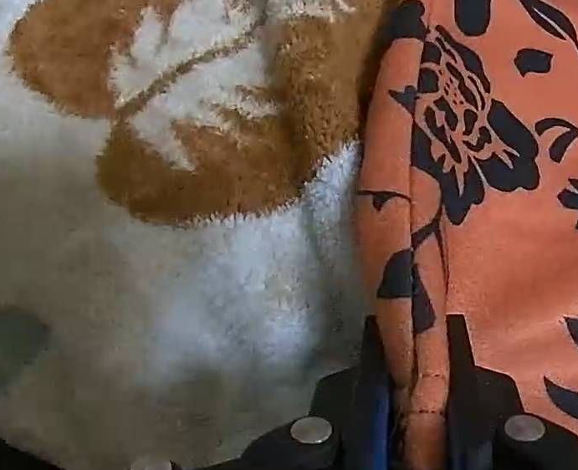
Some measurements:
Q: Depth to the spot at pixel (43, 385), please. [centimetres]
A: About 11.6 centimetres
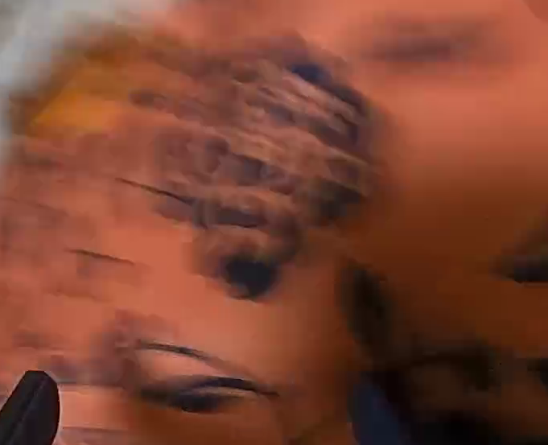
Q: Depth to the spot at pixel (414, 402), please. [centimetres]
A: About 10.5 centimetres
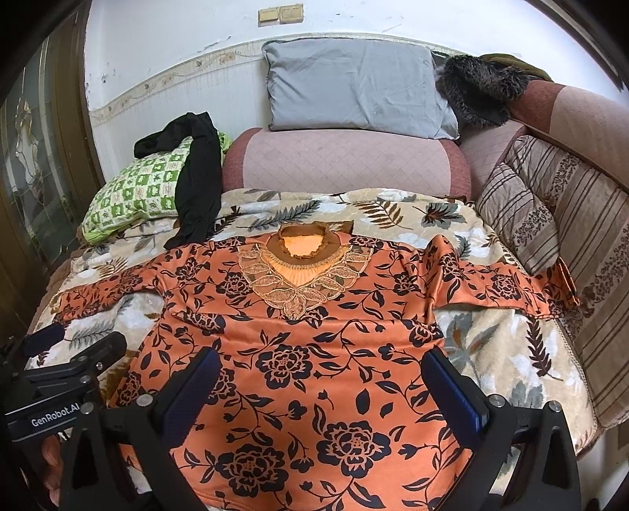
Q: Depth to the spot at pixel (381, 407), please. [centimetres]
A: About 24.8 centimetres
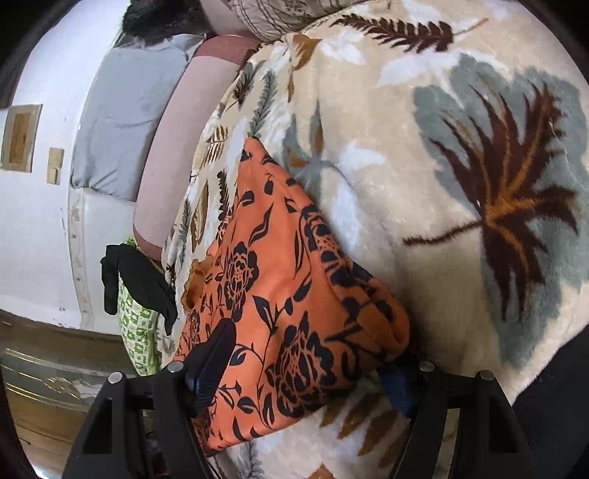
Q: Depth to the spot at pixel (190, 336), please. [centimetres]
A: About 32.5 centimetres
